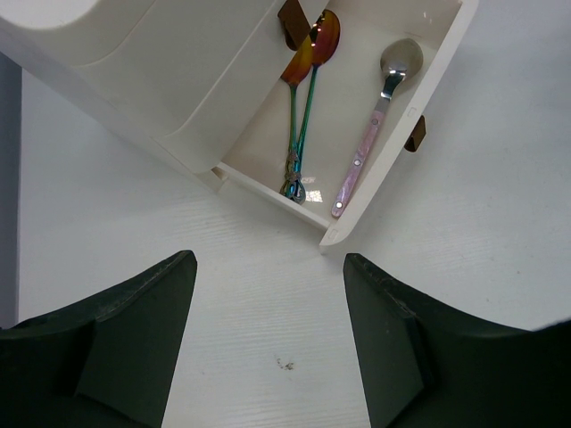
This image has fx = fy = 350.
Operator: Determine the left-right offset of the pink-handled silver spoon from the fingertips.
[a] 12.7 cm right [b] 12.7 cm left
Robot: a
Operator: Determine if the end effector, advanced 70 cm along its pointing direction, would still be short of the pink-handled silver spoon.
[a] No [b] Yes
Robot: a
